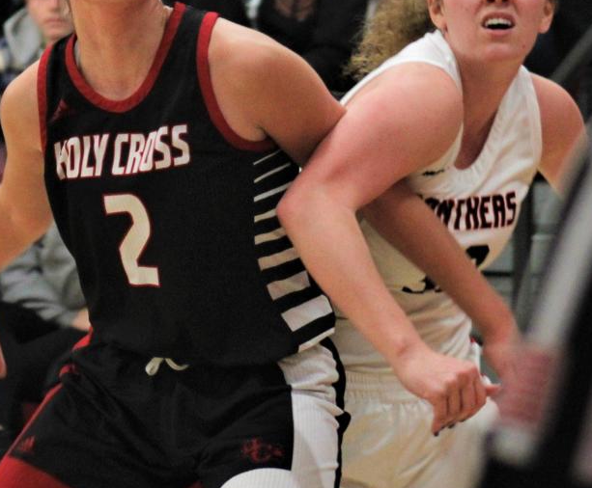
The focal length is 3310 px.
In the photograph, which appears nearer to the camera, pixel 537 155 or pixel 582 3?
pixel 537 155

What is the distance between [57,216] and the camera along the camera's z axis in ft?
20.3

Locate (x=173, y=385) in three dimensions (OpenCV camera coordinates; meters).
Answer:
(-0.22, 0.25, 5.84)

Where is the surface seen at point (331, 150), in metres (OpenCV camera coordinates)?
(0.06, -0.16, 5.69)

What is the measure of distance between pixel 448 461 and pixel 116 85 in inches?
42.9

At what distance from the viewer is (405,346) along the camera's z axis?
521 cm

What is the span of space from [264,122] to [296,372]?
0.44m

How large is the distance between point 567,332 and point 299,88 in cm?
348

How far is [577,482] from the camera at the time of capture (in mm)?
2278

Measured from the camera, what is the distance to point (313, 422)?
5.74 metres

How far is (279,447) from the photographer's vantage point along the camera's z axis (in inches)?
221

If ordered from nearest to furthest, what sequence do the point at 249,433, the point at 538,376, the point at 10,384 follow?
the point at 538,376, the point at 249,433, the point at 10,384

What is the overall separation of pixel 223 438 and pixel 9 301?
5586 millimetres

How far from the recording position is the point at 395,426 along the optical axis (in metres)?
6.36

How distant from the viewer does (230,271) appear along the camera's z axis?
5.80m

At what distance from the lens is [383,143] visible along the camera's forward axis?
5756 mm

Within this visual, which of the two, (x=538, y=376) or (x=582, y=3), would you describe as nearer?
(x=538, y=376)

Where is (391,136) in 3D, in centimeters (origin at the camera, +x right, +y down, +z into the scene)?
(17, -19, 578)

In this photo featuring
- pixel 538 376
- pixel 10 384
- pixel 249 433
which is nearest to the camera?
pixel 538 376

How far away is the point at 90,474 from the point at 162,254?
0.41 metres

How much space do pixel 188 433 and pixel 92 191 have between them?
0.49 meters

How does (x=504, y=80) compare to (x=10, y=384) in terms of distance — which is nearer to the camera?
(x=504, y=80)

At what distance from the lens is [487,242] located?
21.3ft
